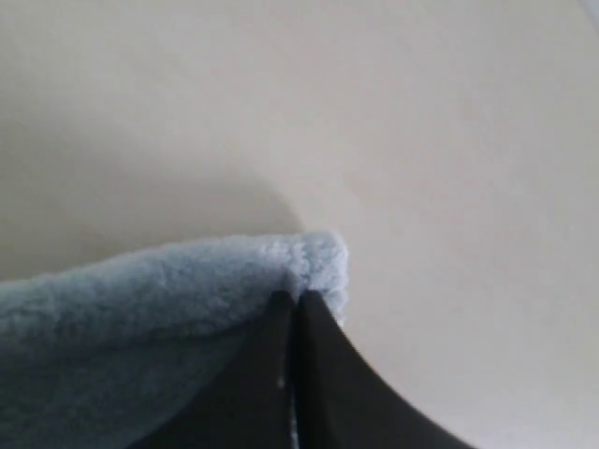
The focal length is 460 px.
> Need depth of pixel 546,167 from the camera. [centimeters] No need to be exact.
Around 19 centimeters
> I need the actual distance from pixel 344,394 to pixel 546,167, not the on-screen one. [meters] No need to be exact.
Around 0.15 meters
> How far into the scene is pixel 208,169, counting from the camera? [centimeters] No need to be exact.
Around 11 centimeters
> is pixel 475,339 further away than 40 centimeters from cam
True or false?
False
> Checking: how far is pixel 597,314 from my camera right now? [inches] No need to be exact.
Around 8 inches
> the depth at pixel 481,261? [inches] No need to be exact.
Around 6 inches
